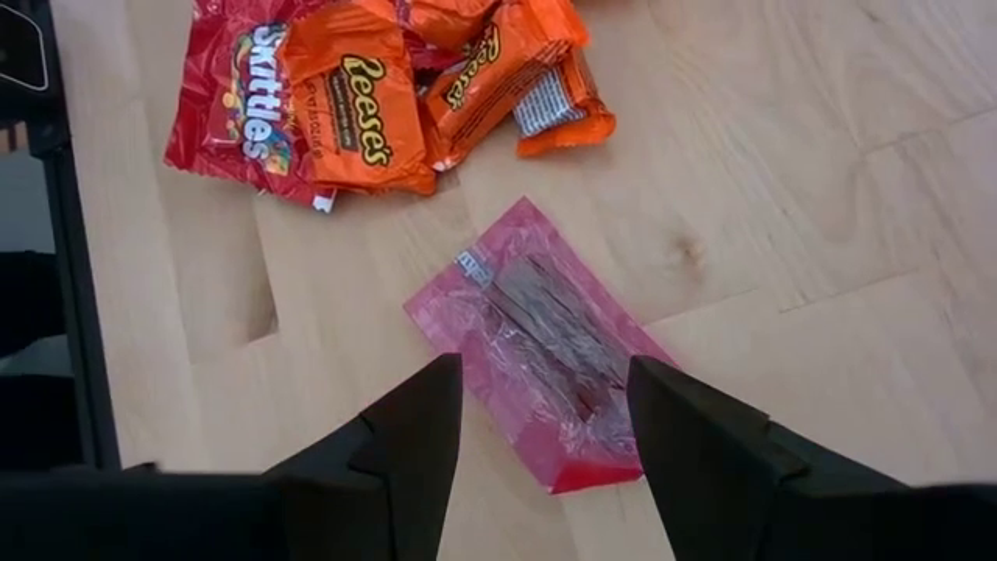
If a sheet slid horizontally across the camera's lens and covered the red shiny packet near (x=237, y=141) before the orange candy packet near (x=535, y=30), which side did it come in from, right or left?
Left.
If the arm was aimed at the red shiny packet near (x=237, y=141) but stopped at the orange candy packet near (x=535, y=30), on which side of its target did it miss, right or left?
Right.
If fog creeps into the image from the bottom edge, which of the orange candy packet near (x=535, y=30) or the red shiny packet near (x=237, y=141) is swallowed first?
The red shiny packet.
